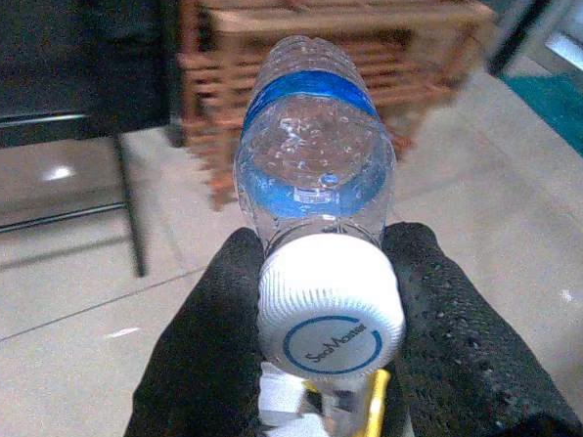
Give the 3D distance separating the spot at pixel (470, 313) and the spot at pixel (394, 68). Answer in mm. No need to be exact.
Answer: 1011
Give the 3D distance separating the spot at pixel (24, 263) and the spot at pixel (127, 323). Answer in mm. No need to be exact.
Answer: 243
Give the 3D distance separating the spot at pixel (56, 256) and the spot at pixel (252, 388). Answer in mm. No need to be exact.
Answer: 862
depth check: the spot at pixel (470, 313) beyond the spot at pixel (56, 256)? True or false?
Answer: False
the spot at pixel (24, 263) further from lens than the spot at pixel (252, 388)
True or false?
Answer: True
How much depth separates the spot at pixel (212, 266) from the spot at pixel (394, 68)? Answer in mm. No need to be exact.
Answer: 894
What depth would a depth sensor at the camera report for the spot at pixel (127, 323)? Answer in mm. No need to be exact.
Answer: 740
